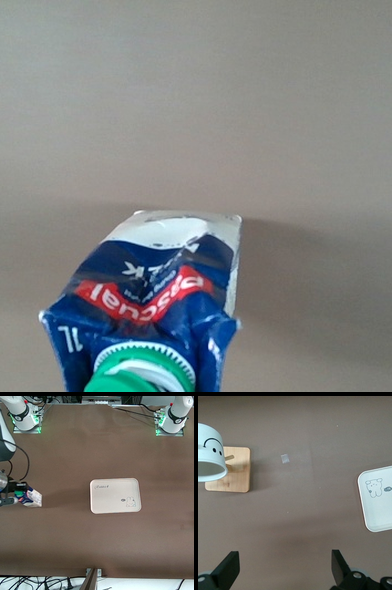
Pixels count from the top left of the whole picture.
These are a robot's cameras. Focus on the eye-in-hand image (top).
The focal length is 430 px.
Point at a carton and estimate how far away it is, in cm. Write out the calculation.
Pixel: (151, 304)
Opposite edges: (58, 361), (222, 364)
Span in pixels = √((222 − 58)² + (364 − 361)²) = 164 px
Physical span ≈ 4.6 cm
Depth = focal length × physical span ÷ span in pixels = 430 × 4.6 ÷ 164 = 12.1 cm
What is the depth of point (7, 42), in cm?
35.8
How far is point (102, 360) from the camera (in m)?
0.115
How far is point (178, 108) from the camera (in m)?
0.352
